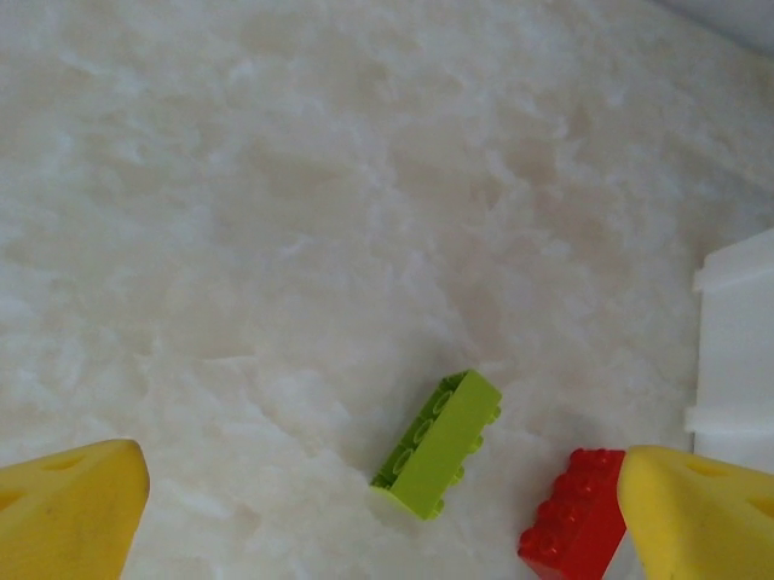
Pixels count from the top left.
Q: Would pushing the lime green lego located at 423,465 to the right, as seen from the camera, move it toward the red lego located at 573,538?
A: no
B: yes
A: B
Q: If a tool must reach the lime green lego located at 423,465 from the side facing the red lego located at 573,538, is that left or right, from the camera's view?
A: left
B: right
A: B
